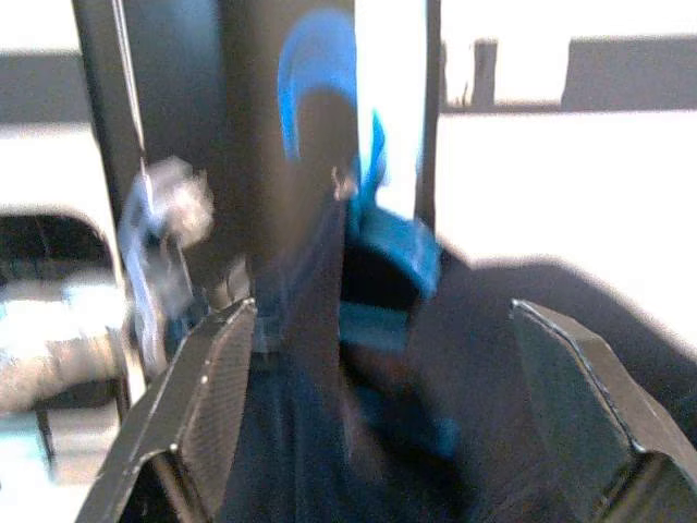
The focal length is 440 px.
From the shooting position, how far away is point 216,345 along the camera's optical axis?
0.275ft

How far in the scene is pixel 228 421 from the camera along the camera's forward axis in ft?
0.266

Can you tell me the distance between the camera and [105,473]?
6.4 centimetres

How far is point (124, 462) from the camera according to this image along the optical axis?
64 mm

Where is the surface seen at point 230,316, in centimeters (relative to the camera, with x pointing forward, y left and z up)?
(9.5, 2.5, -1.4)

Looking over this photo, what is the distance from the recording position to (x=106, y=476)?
0.063 meters

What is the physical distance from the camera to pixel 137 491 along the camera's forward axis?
62 mm

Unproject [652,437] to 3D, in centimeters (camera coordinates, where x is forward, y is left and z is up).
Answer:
(6.6, -4.6, -2.8)

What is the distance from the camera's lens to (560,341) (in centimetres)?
8.7

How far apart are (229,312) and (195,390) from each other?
2.6 centimetres

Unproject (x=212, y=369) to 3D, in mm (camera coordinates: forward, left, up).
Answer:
(79, 24, -21)

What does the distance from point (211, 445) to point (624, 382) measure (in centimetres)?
7.2

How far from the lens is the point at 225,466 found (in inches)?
3.18

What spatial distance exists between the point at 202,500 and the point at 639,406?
73mm

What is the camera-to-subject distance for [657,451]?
6.4 cm
